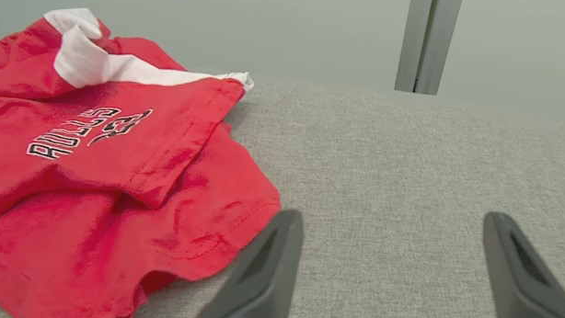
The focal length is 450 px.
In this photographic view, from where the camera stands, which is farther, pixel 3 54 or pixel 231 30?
pixel 231 30

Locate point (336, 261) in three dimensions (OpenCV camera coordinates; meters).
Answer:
(0.028, 0.053, 0.231)

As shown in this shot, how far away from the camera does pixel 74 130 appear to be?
0.31 meters

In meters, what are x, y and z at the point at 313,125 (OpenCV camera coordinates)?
(0.025, -0.026, 0.354)

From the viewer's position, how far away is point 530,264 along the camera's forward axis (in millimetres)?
78

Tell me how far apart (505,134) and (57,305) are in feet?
1.11

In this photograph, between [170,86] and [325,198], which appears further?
[170,86]

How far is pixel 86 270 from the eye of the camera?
0.21 metres

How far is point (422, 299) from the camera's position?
0.21 metres

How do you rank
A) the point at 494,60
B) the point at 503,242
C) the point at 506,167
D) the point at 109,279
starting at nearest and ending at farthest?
the point at 503,242 → the point at 109,279 → the point at 506,167 → the point at 494,60

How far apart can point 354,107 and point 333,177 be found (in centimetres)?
12.0

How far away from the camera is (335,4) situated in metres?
0.70

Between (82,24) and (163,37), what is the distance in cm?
43.2

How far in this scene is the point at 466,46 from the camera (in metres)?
0.71

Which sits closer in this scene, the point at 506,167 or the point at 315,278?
the point at 315,278

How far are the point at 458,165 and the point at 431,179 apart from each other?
0.107 ft

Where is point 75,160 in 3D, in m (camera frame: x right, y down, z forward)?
(-0.103, 0.001, 0.254)

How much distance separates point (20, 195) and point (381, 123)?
9.62 inches

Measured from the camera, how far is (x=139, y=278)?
188mm

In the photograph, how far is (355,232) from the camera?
9.76 inches

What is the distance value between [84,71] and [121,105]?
2.9 cm

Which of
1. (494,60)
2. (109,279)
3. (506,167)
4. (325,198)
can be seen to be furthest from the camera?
(494,60)

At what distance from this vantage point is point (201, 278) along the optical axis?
0.22m
